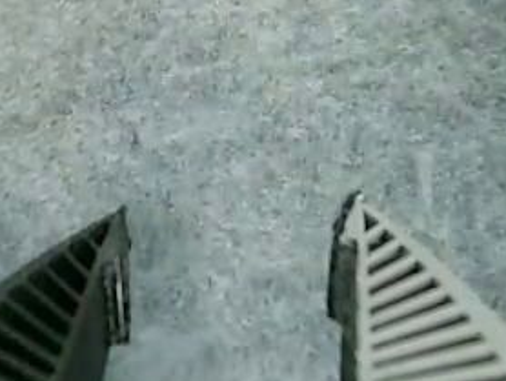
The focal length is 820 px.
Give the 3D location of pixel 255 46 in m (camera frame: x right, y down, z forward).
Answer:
(0.001, -0.036, 0.203)

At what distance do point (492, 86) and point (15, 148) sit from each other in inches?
4.46

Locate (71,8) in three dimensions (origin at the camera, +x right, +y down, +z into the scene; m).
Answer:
(-0.048, -0.048, 0.211)

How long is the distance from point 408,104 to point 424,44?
17mm

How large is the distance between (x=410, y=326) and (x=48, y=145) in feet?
0.390

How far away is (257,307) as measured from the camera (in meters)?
0.176

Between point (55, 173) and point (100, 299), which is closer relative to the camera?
point (100, 299)

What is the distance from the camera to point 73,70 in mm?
203

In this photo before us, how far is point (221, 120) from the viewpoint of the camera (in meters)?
0.195

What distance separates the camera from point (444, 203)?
0.605ft

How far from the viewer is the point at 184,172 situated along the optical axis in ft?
0.624

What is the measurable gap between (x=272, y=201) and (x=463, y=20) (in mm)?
66

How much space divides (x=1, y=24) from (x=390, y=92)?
102mm

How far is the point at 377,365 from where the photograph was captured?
0.095 metres

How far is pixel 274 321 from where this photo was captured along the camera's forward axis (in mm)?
175

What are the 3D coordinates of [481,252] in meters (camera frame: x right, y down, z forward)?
(0.047, 0.013, 0.180)

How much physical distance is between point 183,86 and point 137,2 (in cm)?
2.9

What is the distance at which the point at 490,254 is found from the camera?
0.589 ft

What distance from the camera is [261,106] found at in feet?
0.643

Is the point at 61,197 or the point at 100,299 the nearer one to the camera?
the point at 100,299
